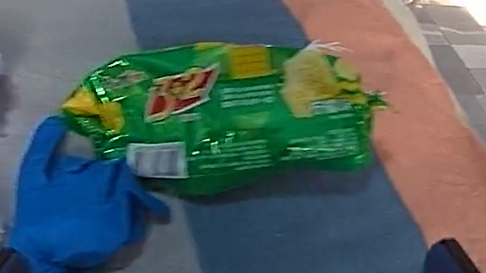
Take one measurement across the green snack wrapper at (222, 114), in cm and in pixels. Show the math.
True span ≈ 8.3 cm
Edges: (211, 42), (234, 190)
Apparent span = √((234 - 211)² + (190 - 42)²) = 150 px
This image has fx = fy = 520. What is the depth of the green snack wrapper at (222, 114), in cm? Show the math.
Depth = focal length · true span / apparent span = 520 · 8.3 / 150 = 28.8 cm
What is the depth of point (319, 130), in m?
0.272
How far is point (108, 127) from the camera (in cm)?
29.9
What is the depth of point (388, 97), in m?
0.375
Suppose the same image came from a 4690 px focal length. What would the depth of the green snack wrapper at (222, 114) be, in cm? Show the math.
Depth = focal length · true span / apparent span = 4690 · 8.3 / 150 = 259.5 cm
